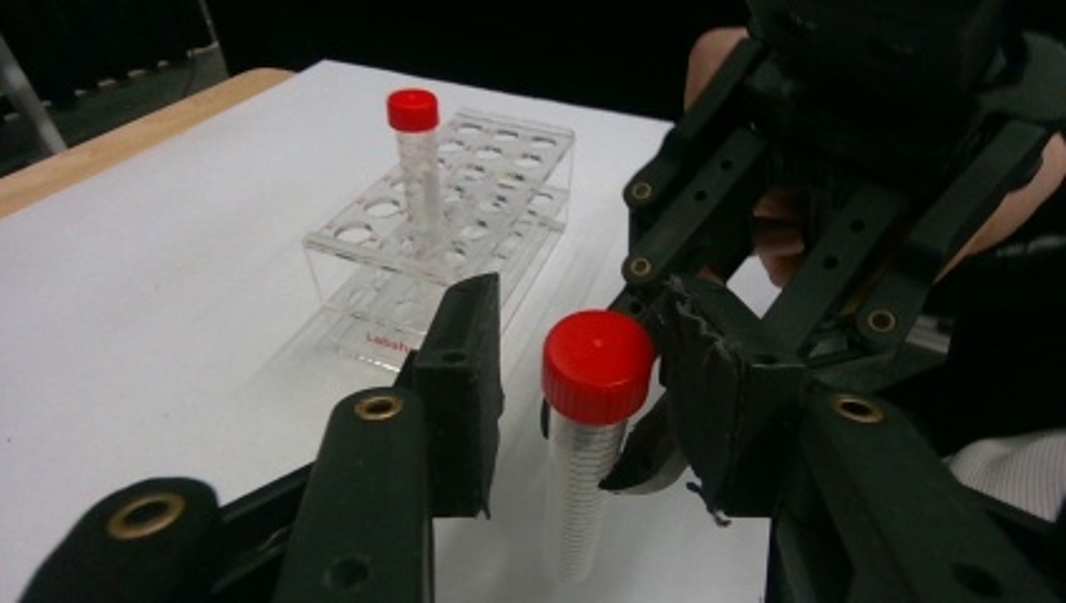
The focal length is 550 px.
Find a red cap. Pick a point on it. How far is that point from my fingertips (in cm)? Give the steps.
Where the fingertips would meet: pixel (579, 338), depth ≈ 11.4 cm
Red cap: pixel (597, 345), depth ≈ 10.2 cm
Forward = object depth - fingertip depth = 10.2 - 11.4 = -1.2 cm
Right of the fingertips ≈ 0.2 cm
Down from the fingertips ≈ 0.1 cm
Total distance = √(forward² + right² + down²) = √((-1.2)² + 0.2² + 0.1²) = 1.2 cm
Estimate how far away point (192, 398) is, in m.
0.263
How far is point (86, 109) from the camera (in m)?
1.877
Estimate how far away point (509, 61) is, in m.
0.989
